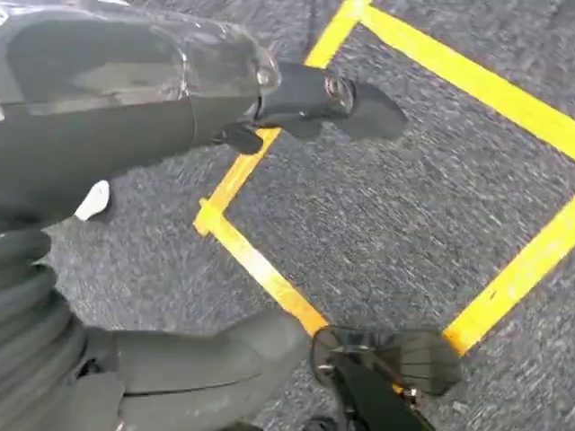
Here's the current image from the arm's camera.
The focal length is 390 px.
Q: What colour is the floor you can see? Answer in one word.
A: Grey
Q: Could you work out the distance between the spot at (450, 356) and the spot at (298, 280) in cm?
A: 26.6 cm
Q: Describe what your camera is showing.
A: Dark robot arm parts extend over a carpet-like floor marked with strips of yellow tape that outline a four-sided area.
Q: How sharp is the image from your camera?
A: The image is somewhat soft and grainy, with little fine detail.
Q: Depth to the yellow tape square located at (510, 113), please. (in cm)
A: 54.5 cm
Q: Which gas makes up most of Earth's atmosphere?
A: Nitrogen
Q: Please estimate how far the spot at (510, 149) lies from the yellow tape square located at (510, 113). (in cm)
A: 5.5 cm
